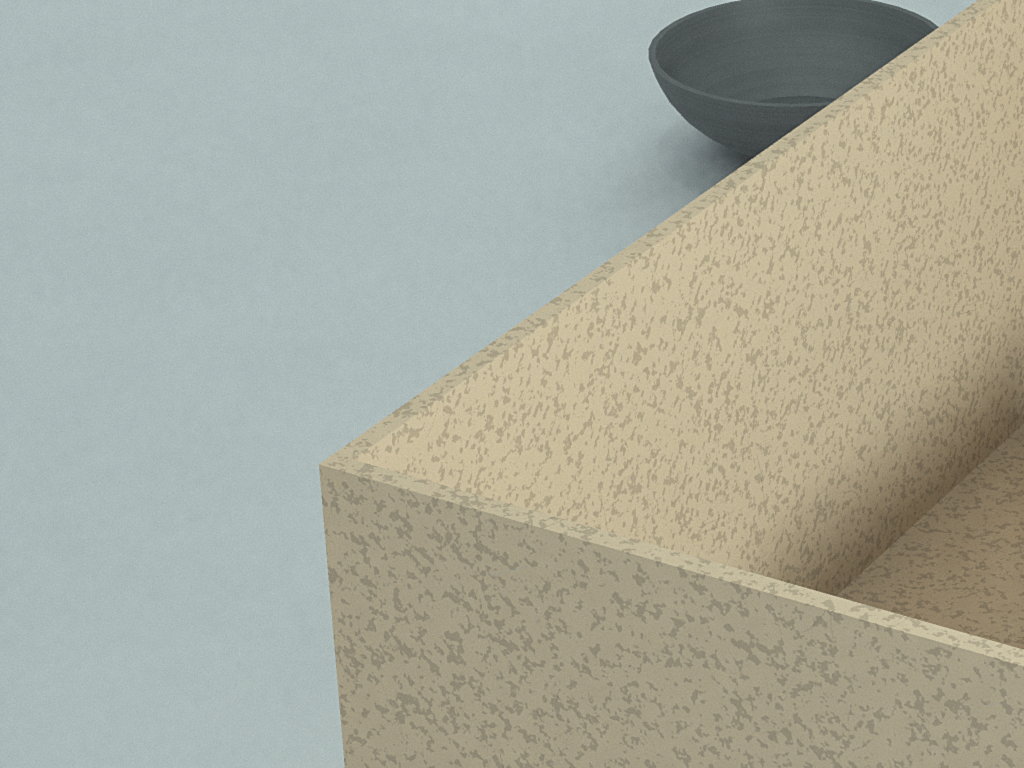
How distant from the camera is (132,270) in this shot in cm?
136.8

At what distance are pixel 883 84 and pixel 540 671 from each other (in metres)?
0.292

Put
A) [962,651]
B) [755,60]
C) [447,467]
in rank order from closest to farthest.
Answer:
[962,651], [447,467], [755,60]

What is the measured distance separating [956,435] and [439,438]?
1.057ft

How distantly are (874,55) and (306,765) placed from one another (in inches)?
21.59

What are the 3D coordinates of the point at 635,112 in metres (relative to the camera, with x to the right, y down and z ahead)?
(0.053, -0.117, 1.486)

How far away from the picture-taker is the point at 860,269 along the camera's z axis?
3.524 ft

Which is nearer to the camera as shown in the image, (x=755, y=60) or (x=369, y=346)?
(x=369, y=346)

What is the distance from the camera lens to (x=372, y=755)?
889 millimetres

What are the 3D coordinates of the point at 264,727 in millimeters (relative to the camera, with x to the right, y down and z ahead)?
(-77, 106, 1064)

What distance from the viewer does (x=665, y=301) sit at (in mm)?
974

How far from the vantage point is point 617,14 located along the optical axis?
5.221 ft

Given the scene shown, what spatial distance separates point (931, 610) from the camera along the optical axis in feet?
3.612

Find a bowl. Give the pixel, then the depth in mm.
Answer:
[774, 62], 1489 mm

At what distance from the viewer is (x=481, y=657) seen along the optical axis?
33.54 inches

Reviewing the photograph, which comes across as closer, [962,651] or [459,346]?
[962,651]

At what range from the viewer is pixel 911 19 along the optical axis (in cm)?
146.4

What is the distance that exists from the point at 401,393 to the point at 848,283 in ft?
0.797
